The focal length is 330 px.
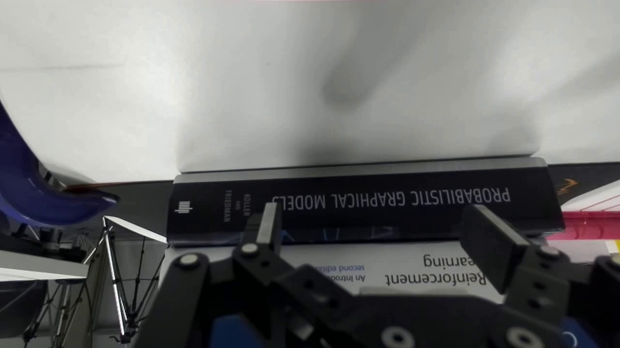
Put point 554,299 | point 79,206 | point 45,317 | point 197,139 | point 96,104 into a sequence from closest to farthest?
point 554,299, point 96,104, point 197,139, point 79,206, point 45,317

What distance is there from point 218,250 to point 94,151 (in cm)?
9.2

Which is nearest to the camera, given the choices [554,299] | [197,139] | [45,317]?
[554,299]

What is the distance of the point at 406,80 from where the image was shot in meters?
0.137

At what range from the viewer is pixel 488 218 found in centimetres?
14.0

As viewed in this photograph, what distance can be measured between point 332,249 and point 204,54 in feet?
0.444

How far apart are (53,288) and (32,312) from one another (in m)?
0.970

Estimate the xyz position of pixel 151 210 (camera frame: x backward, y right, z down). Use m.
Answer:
(-0.296, -0.137, 0.033)

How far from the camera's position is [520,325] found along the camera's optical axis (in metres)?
0.072

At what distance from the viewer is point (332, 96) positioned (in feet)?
0.479

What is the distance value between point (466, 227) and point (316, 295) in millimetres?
104

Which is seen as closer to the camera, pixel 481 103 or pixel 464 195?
pixel 481 103

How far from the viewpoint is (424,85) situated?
14.1 centimetres

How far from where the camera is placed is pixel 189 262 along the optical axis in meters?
0.102

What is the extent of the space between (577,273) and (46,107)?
0.703 feet

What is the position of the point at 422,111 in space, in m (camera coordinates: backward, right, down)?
(-0.160, 0.057, -0.030)

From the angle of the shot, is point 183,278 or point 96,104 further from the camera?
point 96,104

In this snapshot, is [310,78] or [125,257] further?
[125,257]

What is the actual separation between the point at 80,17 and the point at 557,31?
6.14 inches

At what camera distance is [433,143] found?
0.194m

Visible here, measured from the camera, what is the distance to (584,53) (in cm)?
12.5

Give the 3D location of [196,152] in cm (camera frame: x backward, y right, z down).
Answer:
(-19.4, -6.3, -1.2)

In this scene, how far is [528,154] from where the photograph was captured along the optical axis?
0.213 m
